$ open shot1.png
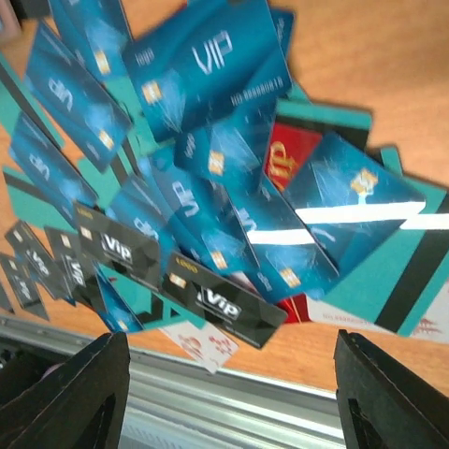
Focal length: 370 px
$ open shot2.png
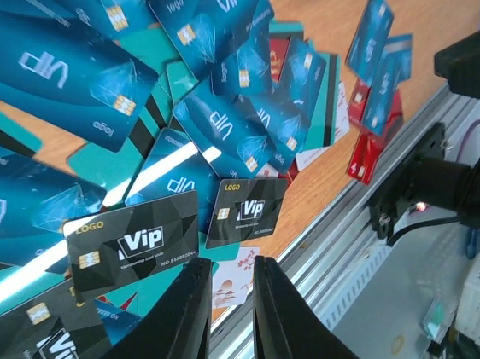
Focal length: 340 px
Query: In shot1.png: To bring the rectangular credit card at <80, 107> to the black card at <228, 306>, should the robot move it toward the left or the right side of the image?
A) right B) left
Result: A
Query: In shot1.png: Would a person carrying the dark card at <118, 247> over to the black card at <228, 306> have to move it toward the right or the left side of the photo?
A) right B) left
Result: A
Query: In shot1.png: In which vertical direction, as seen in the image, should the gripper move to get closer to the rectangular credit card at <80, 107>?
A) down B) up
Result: B
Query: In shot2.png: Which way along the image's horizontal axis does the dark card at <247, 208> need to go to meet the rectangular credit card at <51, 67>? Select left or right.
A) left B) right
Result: A
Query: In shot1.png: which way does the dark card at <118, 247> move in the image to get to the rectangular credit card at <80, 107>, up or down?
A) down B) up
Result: B
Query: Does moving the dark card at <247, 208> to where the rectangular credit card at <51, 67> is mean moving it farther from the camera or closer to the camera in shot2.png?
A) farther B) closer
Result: B
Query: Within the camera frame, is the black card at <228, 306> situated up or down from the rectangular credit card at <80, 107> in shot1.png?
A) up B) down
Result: B
